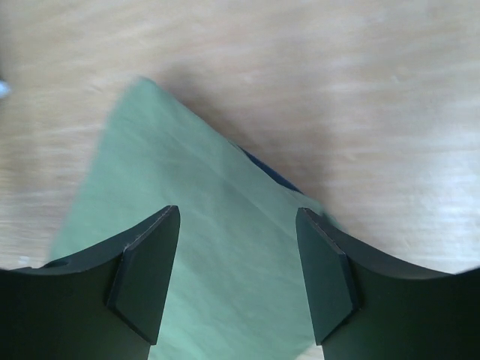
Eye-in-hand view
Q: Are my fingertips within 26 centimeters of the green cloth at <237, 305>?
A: Yes.
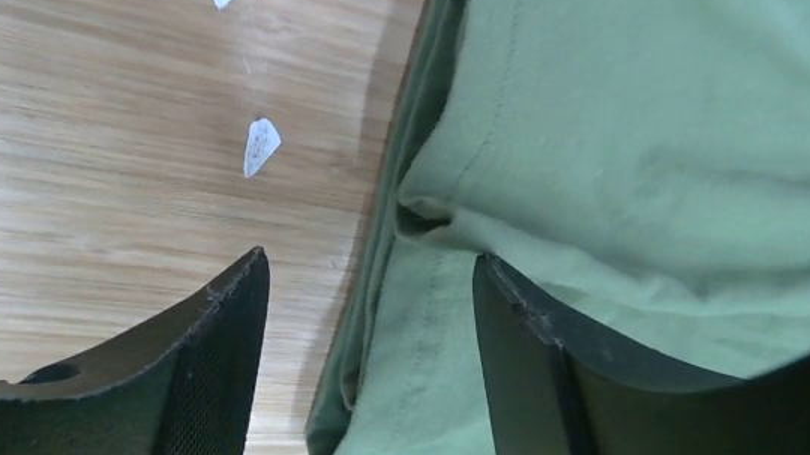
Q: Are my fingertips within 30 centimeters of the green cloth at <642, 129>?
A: Yes.
